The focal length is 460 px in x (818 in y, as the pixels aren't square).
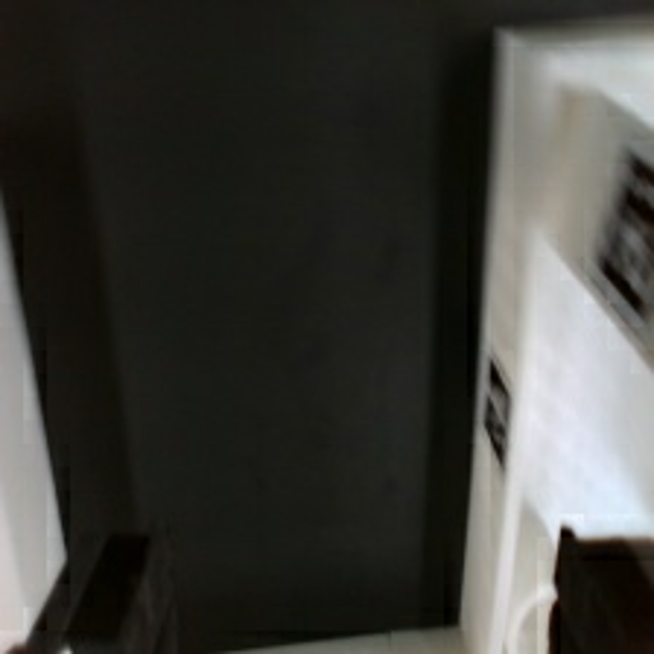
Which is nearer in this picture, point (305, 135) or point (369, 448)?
point (305, 135)

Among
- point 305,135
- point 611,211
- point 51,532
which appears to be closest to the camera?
point 611,211

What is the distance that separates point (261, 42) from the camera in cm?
16.3

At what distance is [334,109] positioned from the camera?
0.562 feet

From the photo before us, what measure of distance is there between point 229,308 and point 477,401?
11.0 cm

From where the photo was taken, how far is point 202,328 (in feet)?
0.62

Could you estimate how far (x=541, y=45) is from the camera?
16.4cm

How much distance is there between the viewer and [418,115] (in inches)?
6.88

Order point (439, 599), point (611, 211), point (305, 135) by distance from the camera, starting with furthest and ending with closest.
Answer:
point (439, 599), point (305, 135), point (611, 211)

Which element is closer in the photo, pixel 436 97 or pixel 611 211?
pixel 611 211

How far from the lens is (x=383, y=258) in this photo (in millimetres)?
188

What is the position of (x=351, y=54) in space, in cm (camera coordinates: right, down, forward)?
(0.7, -5.5, 16.7)

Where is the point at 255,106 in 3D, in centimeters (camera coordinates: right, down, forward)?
(-2.8, -4.4, 16.9)

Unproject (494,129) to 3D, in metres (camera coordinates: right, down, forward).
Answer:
(0.063, -0.042, 0.178)

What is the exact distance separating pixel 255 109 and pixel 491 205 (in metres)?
0.10

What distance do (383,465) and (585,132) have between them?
0.369ft

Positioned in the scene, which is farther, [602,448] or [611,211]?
[602,448]

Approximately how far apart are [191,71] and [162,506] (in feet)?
0.36

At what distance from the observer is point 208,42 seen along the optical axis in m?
0.16

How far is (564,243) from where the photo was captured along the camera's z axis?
155mm

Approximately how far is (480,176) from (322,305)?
0.227 ft

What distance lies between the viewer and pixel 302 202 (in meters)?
0.18

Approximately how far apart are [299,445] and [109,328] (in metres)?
0.08
